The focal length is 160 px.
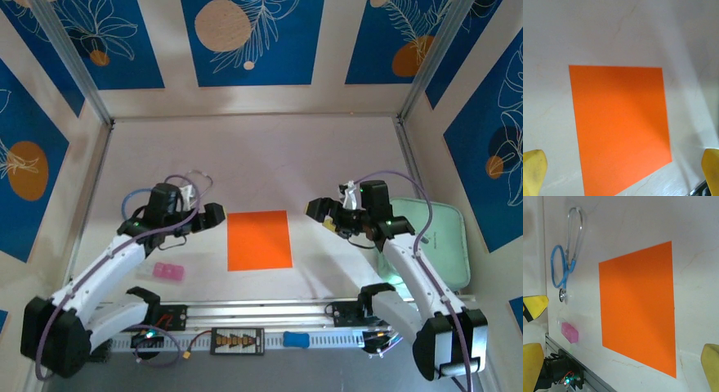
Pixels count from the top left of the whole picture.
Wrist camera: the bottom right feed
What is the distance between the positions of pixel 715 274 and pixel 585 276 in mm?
325

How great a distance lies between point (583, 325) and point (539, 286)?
43.9cm

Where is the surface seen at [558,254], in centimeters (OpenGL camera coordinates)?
(-23.1, 14.8, -59.2)

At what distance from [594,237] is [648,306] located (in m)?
0.226

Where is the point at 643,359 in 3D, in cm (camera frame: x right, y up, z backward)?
(3.9, -11.3, -27.8)

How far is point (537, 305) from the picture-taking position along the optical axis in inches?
14.43

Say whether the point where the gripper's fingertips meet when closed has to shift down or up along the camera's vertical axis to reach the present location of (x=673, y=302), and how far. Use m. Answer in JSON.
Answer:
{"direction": "up", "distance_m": 0.022}

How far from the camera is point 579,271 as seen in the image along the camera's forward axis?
46.2 centimetres

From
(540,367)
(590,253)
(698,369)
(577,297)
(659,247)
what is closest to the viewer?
(540,367)

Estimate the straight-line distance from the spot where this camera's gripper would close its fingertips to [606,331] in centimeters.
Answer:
27.8

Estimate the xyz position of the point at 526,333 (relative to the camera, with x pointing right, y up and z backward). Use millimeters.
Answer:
(-439, -184, -734)

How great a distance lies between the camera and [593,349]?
0.415 m

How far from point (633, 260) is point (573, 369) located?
0.416m

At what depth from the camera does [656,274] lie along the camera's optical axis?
248 millimetres

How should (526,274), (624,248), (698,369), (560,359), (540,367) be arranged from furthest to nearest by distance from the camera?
(526,274) > (560,359) > (624,248) > (698,369) > (540,367)

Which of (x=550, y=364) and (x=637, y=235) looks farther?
(x=550, y=364)

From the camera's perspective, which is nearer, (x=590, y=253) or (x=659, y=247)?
(x=659, y=247)

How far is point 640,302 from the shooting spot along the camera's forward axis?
0.915ft

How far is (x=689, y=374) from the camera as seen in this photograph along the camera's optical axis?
213 millimetres

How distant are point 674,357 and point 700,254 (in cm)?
14.5

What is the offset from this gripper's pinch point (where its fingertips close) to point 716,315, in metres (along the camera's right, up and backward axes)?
(0.109, 0.009, -0.091)

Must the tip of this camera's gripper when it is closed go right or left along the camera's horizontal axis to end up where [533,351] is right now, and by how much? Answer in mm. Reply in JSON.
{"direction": "left", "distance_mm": 48}

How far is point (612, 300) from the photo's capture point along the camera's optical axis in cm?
34.2

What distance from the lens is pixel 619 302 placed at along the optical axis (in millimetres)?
322

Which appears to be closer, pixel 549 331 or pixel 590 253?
pixel 590 253

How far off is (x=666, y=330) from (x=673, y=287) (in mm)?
65

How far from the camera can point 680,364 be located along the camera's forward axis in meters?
0.223
